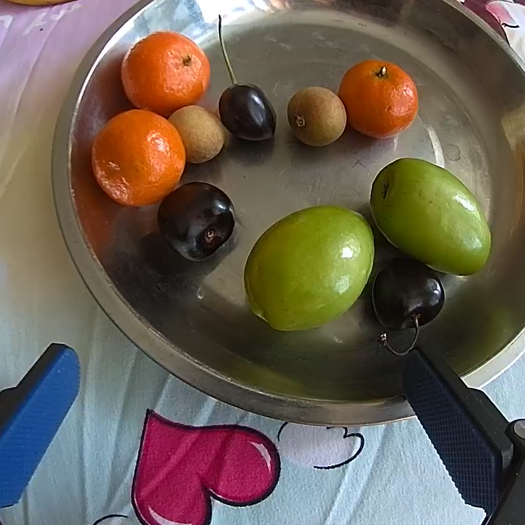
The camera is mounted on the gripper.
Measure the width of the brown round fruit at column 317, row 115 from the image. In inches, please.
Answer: 1.0 in or so.
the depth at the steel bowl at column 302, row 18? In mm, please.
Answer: Maybe 203 mm.
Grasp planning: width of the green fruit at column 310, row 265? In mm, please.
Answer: Looks like 45 mm.
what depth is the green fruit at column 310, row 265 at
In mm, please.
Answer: Close to 119 mm.
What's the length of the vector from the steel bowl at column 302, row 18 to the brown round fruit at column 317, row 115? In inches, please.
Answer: About 3.6 in apart.
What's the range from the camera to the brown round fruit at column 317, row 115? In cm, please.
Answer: Depth: 15.5 cm.
